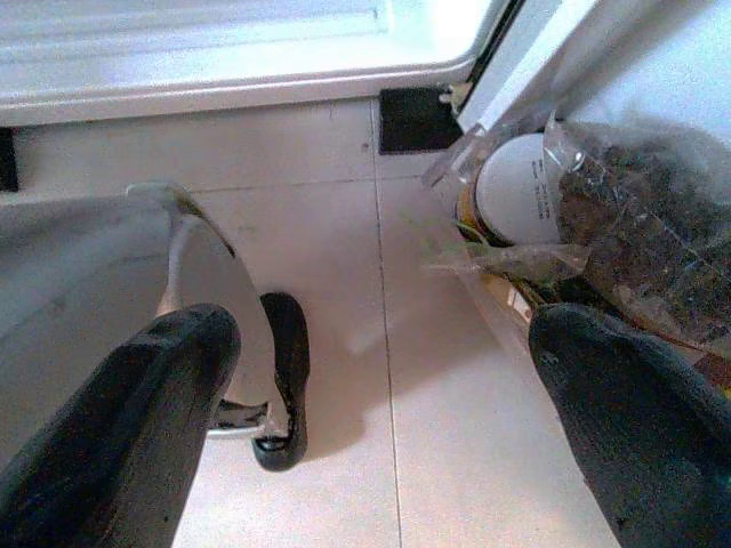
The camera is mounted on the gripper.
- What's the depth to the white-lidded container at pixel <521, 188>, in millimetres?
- ~319 mm.
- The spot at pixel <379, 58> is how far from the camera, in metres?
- ~0.455 m.
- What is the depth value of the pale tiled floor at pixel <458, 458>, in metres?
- ~0.550 m.
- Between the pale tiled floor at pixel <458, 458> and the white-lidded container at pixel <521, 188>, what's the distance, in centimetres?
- ~36.4 cm.
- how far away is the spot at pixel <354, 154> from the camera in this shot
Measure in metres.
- ~0.573 m.
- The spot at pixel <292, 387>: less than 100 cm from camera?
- Yes.
